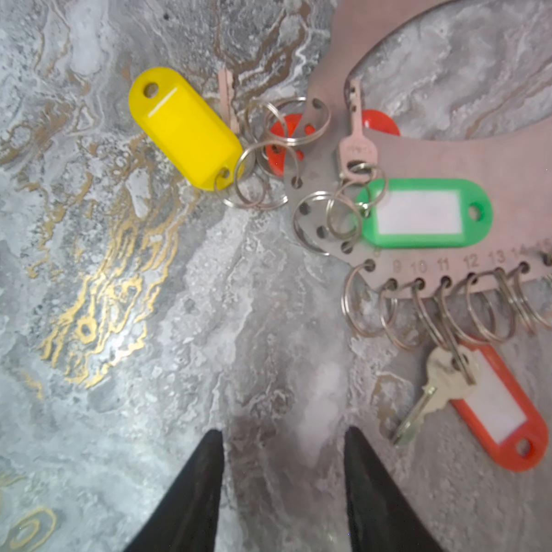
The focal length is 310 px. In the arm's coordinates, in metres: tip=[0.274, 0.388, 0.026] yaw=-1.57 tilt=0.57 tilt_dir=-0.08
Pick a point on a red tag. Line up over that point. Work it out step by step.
Red tag: pixel (499, 411)
Spot straight below the gripper: (276, 429)
Error right in the image: about 0.077 m
Error up in the image: about 0.004 m
Image right, in the arm's axes = (cos(yaw), sin(yaw)) = (cos(-1.57), sin(-1.57)) = (0.001, -1.000)
Image up, in the arm's axes = (-sin(yaw), cos(yaw)) = (1.000, 0.001)
Move = error right * image right + error up * image up = 0.077 * (0.001, -1.000) + 0.004 * (1.000, 0.001) = (0.004, -0.077) m
New position = tip + move = (0.274, 0.388) + (0.004, -0.077) = (0.278, 0.311) m
Distance to move = sqrt(0.004^2 + (-0.077)^2) = 0.077 m
Lined up already (within 0.02 m)? 0.077 >= 0.02, so no
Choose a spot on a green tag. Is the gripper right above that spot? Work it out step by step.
Green tag: pixel (424, 213)
Spot straight below the gripper: (276, 429)
Error right in the image: about 0.050 m
Error up in the image: about 0.068 m
Image right, in the arm's axes = (cos(yaw), sin(yaw)) = (cos(-1.57), sin(-1.57)) = (0.001, -1.000)
Image up, in the arm's axes = (-sin(yaw), cos(yaw)) = (1.000, 0.001)
Move = error right * image right + error up * image up = 0.050 * (0.001, -1.000) + 0.068 * (1.000, 0.001) = (0.068, -0.050) m
New position = tip + move = (0.274, 0.388) + (0.068, -0.050) = (0.342, 0.338) m
Distance to move = sqrt(0.068^2 + (-0.050)^2) = 0.084 m
Lined up (within 0.02 m)? 0.084 >= 0.02, so no
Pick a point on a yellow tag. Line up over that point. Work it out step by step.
Yellow tag: pixel (186, 127)
Spot straight below the gripper: (276, 429)
Error right in the image: about -0.031 m
Error up in the image: about 0.097 m
Image right, in the arm's axes = (cos(yaw), sin(yaw)) = (cos(-1.57), sin(-1.57)) = (0.001, -1.000)
Image up, in the arm's axes = (-sin(yaw), cos(yaw)) = (1.000, 0.001)
Move = error right * image right + error up * image up = -0.031 * (0.001, -1.000) + 0.097 * (1.000, 0.001) = (0.097, 0.031) m
New position = tip + move = (0.274, 0.388) + (0.097, 0.031) = (0.371, 0.419) m
Distance to move = sqrt(0.097^2 + 0.031^2) = 0.102 m
Lined up already (within 0.02 m)? 0.102 >= 0.02, so no
